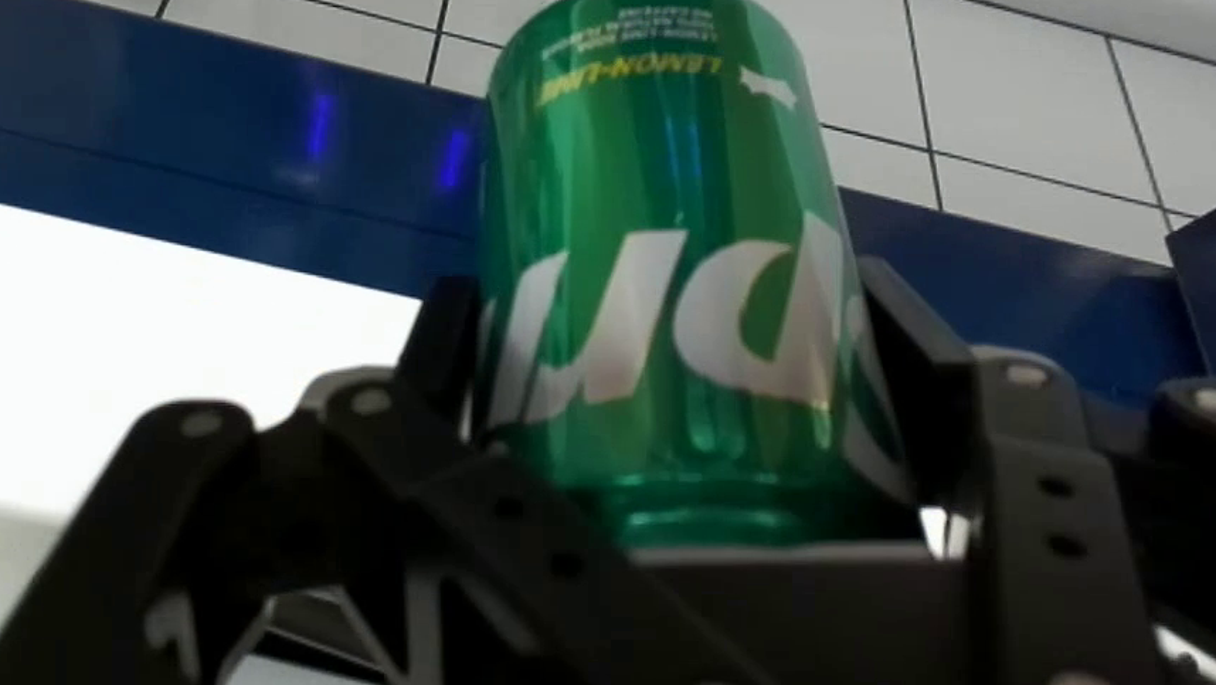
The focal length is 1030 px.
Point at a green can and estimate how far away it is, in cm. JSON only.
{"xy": [682, 392], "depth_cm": 12.4}
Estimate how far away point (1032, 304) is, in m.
0.308
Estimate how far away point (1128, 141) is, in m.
0.891
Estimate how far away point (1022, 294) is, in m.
0.309
